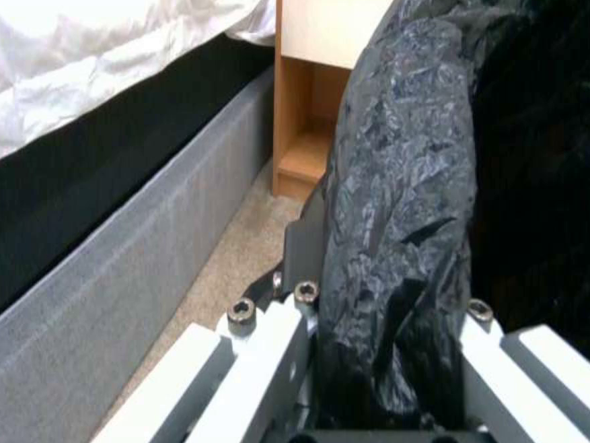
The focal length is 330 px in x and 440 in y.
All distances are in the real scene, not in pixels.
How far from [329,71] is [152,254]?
0.701m

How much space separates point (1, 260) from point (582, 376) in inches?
17.52

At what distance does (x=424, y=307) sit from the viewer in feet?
0.267

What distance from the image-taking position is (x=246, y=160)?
804 mm

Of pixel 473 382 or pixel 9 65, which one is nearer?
pixel 473 382

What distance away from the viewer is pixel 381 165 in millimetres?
94

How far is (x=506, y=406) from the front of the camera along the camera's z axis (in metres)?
0.066

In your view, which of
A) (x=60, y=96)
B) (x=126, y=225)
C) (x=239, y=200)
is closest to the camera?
(x=60, y=96)

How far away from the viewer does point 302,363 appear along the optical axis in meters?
0.093

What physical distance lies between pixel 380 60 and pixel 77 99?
13.19 inches

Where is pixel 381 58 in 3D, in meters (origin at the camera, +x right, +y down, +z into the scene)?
(0.029, -0.041, 0.110)

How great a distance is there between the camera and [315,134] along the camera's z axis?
3.171ft

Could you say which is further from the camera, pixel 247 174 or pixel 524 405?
pixel 247 174

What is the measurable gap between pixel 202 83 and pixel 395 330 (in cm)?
61.5

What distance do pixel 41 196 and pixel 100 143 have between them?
86mm

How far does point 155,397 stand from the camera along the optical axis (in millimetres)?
73

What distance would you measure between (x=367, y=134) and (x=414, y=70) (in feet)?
0.079

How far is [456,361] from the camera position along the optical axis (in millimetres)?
78

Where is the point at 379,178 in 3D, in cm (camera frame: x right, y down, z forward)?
(2.4, -0.9, 9.3)

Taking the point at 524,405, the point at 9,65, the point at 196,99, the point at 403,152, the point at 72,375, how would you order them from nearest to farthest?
the point at 524,405
the point at 403,152
the point at 9,65
the point at 72,375
the point at 196,99

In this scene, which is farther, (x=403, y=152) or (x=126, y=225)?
(x=126, y=225)

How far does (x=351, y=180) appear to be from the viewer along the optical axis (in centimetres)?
9.6

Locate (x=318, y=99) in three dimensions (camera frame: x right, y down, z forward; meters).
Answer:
(0.075, -0.291, 1.047)
